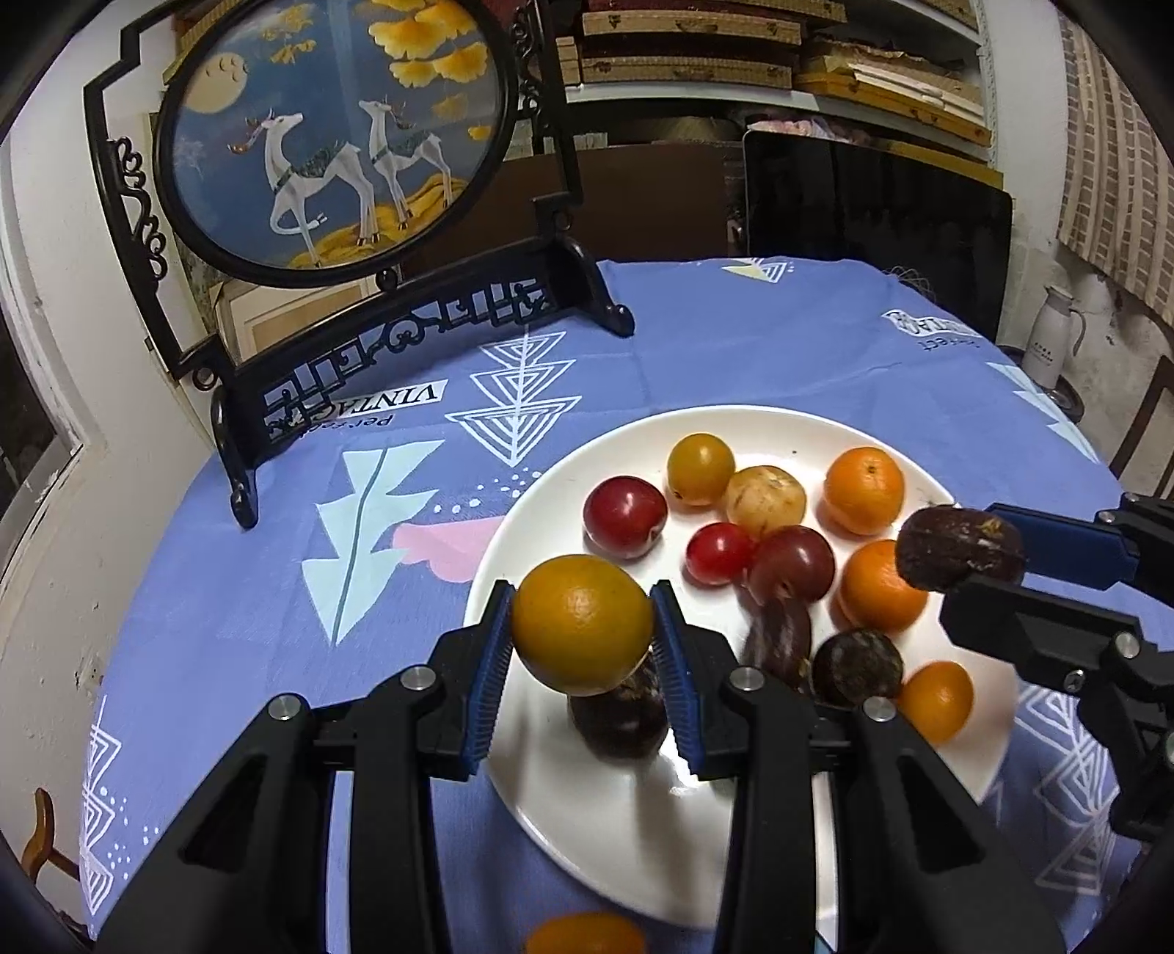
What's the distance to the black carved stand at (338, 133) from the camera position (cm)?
~23 centimeters.
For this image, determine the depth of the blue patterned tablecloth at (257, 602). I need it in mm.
~230 millimeters.
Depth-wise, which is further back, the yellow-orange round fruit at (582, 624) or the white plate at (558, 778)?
The white plate.
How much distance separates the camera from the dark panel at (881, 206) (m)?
~0.79 meters.
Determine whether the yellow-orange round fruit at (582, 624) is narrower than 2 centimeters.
No.
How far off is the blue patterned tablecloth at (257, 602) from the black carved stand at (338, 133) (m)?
~0.34 meters.
